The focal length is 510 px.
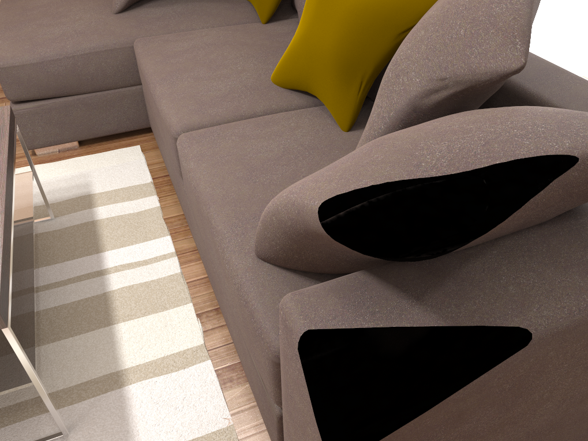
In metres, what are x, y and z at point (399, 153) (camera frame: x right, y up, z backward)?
(0.19, 0.12, -0.95)

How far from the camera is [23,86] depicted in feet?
8.08

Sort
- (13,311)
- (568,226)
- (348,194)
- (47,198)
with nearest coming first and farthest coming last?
1. (568,226)
2. (348,194)
3. (13,311)
4. (47,198)

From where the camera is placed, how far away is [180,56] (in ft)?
7.47

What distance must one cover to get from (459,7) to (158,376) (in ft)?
4.57

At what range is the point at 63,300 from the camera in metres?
1.92

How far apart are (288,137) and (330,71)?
0.27 metres

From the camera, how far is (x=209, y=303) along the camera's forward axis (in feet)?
6.27

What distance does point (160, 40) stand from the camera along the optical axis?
2.47 metres

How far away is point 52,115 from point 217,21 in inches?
38.4

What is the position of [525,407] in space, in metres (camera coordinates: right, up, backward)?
(0.47, -0.38, -1.04)

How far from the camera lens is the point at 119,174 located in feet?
8.44

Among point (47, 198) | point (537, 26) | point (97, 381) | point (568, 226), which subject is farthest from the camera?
point (47, 198)

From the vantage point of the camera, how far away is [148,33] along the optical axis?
2.57 m

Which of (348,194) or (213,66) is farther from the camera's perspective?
(213,66)

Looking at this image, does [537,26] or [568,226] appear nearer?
[568,226]

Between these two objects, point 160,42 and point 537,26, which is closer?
point 537,26

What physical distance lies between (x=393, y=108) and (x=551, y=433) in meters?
0.88

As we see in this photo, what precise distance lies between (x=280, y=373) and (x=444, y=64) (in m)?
0.81

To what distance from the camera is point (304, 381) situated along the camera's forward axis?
2.86ft

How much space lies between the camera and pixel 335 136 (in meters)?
1.72

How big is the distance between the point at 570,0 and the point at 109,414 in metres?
2.15

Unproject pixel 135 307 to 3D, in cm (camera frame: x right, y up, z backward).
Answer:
(-59, -32, -189)
